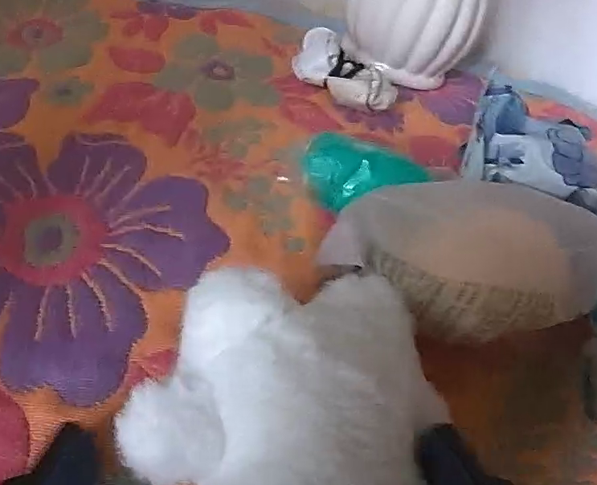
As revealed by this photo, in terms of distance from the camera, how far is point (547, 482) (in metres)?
0.14

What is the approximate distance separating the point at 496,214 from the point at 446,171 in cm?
11.5

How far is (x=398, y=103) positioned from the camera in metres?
0.28

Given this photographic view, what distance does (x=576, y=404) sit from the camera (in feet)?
0.54

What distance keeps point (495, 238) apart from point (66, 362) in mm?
124

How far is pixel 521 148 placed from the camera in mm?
179

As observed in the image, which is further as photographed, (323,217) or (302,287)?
(323,217)

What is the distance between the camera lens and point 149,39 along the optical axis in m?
0.26

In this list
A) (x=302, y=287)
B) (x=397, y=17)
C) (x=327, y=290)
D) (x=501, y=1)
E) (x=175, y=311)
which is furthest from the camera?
(x=501, y=1)

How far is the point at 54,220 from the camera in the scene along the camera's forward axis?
157 millimetres

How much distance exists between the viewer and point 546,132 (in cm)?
18.8

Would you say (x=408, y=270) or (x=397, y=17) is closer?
(x=408, y=270)

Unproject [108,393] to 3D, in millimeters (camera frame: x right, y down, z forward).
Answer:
(-51, 40, 122)

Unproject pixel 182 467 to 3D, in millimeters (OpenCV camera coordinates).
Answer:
(-22, 44, 88)

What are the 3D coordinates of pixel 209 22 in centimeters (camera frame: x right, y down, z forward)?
(-5.4, -14.2, 29.0)

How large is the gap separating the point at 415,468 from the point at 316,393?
28mm

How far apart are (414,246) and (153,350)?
0.08 m

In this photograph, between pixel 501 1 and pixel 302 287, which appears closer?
pixel 302 287

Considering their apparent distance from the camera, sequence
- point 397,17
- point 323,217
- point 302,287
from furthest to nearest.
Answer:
point 397,17 → point 323,217 → point 302,287

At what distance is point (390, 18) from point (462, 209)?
0.18 m

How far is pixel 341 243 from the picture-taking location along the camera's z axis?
123 millimetres

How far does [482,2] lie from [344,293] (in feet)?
0.78

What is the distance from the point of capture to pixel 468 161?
19.3cm
